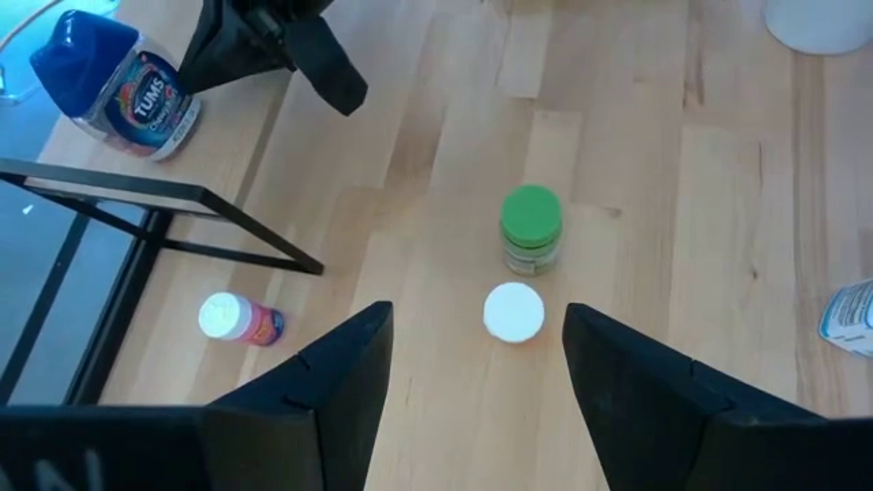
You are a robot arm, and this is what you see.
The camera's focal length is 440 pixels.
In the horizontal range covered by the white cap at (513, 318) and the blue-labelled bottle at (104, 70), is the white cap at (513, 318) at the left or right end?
right
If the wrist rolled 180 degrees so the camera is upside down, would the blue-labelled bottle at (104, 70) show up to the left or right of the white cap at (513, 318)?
right
